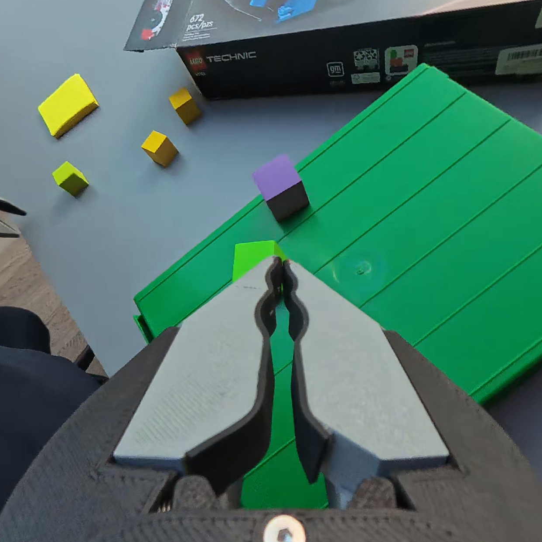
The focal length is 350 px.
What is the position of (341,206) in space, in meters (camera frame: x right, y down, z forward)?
(0.046, -0.040, 0.229)

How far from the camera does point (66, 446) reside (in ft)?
0.213

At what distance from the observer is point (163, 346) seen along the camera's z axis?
89mm

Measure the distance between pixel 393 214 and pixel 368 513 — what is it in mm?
190

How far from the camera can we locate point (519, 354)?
16.7cm

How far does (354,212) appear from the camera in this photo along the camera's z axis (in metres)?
0.224

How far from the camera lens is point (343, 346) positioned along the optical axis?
0.290ft

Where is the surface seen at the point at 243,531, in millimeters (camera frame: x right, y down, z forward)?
(-4, 38, 48)

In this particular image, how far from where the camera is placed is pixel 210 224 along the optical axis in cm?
39.0

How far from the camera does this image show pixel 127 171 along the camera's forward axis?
46.1 cm

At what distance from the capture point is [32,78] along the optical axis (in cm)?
61.1

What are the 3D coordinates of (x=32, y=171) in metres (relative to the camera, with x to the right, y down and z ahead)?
(-0.336, -0.136, 0.522)

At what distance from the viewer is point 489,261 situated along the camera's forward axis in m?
0.188

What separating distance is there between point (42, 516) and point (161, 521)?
0.81 inches

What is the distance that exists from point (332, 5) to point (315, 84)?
69 millimetres
